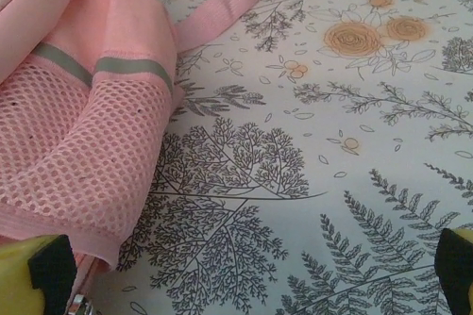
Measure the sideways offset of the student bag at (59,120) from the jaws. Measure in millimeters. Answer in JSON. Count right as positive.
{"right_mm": -82}

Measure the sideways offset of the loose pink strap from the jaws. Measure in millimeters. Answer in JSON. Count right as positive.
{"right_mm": -19}

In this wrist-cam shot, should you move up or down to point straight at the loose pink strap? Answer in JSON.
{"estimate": "up"}

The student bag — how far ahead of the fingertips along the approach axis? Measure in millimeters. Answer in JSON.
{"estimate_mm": 71}

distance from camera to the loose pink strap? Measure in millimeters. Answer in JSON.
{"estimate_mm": 277}

